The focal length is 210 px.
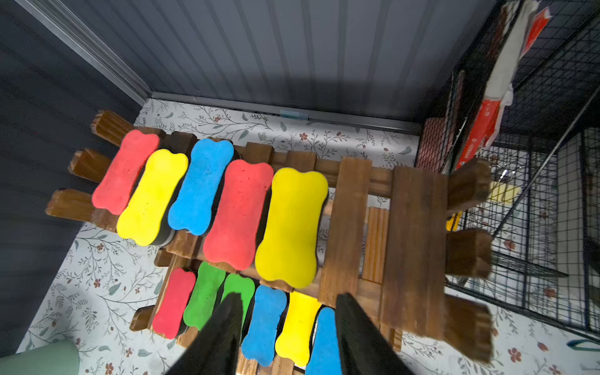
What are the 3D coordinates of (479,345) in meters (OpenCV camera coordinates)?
(0.087, 0.069, 0.096)

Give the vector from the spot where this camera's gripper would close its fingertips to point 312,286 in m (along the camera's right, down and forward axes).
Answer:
(0.015, 0.015, 0.051)

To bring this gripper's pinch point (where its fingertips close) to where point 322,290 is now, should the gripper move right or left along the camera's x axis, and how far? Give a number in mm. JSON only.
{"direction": "right", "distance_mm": 20}

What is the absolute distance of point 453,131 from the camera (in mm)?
297

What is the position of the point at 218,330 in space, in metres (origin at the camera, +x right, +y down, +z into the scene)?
(-0.024, 0.045, 0.070)

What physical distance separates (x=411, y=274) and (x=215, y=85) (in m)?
0.577

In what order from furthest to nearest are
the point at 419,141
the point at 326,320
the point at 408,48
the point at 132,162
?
the point at 419,141, the point at 408,48, the point at 326,320, the point at 132,162

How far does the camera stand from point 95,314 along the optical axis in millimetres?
455

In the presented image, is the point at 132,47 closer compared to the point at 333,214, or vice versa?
the point at 333,214

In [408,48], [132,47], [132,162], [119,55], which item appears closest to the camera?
[132,162]

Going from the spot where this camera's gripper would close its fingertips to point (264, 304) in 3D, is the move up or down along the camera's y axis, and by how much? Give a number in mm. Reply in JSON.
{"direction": "down", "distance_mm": 77}

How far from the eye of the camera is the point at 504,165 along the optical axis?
389mm

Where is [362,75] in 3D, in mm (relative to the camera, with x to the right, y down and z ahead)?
(135, -189, 390)

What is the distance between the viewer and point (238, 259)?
0.136 m

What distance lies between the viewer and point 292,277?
12.7 cm

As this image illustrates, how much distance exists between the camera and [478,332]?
9.8cm

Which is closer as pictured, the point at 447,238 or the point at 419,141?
the point at 447,238

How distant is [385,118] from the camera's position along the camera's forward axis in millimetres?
477

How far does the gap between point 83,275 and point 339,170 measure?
647 mm

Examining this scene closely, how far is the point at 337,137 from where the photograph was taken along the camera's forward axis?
47.3 centimetres

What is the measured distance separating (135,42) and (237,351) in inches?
25.06

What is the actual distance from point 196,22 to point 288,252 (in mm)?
444

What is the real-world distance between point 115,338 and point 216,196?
1.644 feet

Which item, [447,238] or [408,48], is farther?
[408,48]

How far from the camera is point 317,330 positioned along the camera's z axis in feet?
0.736

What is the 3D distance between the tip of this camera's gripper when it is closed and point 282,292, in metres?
0.159

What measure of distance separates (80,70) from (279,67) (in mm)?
501
